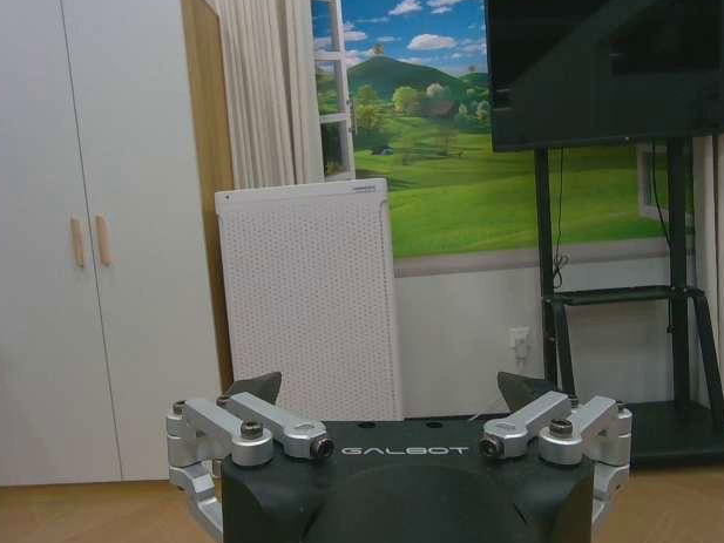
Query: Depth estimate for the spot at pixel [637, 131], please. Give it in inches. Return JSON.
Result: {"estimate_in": 64.2}
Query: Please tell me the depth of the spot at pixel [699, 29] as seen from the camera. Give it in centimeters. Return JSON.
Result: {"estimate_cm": 158.6}
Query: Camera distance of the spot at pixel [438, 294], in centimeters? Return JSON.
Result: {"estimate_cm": 198.3}
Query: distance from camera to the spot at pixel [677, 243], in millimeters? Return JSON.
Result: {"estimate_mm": 1781}
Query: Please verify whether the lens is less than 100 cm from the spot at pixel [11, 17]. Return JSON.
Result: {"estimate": false}
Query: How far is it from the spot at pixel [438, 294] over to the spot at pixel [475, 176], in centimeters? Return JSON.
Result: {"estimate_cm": 52.1}
